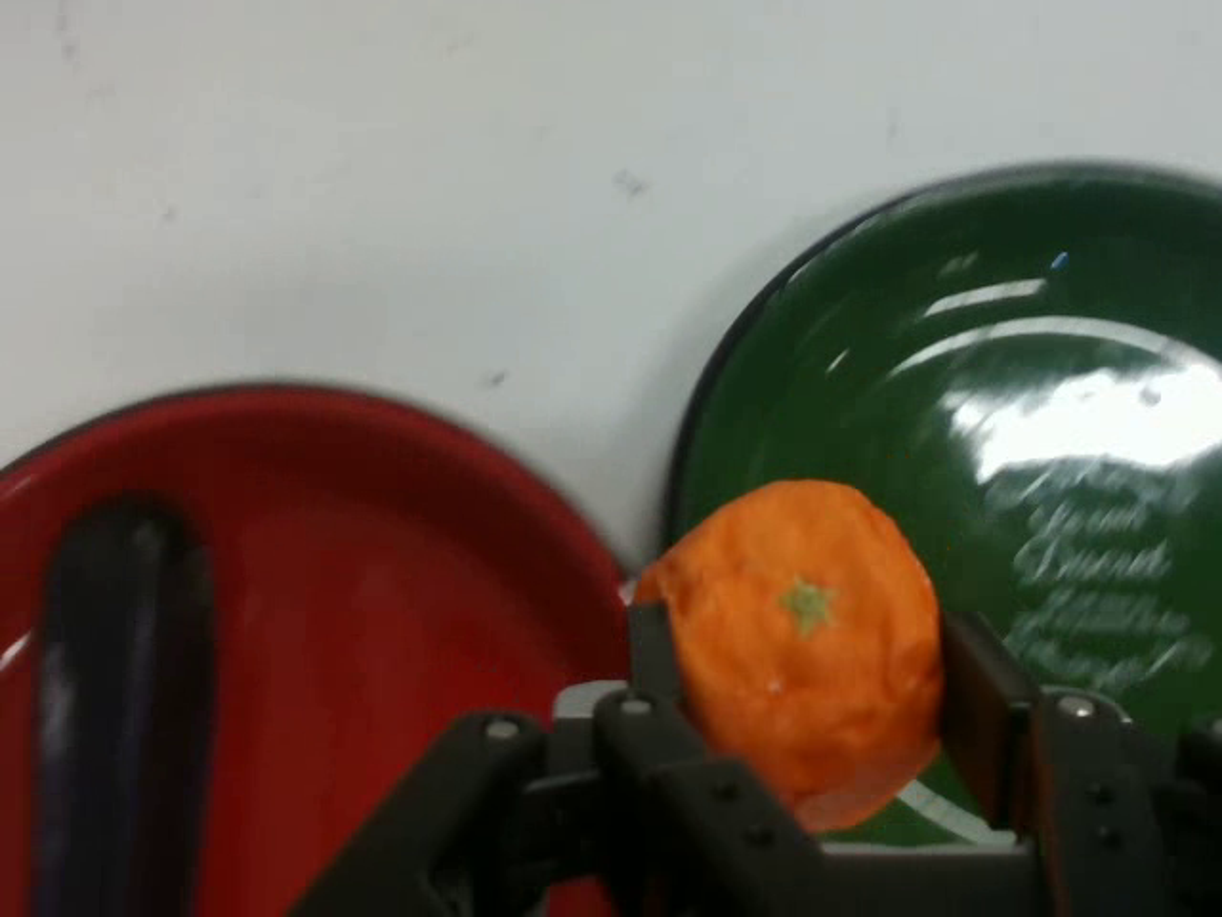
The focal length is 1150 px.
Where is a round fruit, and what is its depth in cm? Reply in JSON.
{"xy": [812, 640], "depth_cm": 16.7}
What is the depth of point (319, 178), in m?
0.386
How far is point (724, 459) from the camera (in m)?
0.313
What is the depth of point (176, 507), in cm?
32.6
